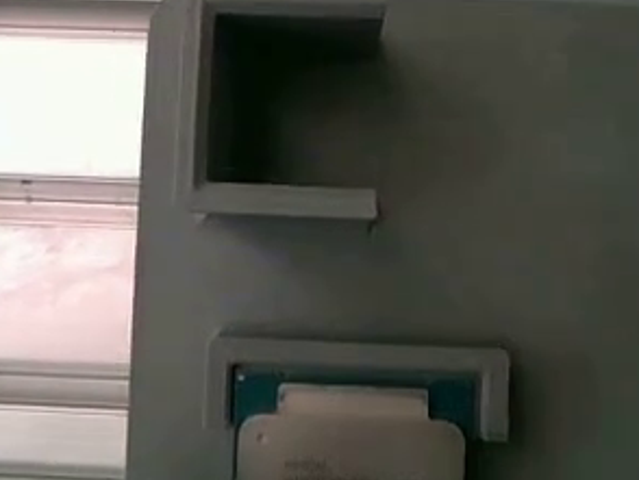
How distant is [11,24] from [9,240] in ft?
0.157

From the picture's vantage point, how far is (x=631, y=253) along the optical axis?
17.8cm

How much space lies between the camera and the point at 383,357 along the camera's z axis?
0.549ft

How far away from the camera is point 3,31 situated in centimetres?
18.9

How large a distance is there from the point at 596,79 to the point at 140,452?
0.122m

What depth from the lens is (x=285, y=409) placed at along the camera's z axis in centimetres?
16.6

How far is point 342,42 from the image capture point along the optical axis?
0.533 feet

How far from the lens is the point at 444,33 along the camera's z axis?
0.178m

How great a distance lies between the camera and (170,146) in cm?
17.8

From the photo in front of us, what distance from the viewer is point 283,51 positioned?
16.8 cm

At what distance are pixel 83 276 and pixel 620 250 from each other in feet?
0.371

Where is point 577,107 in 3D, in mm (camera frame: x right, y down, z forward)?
(53, -28, 178)

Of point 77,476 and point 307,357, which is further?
point 77,476

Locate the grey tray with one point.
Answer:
(607, 235)

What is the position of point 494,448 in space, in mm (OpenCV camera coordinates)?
(36, 42, 179)

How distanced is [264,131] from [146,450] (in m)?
0.070
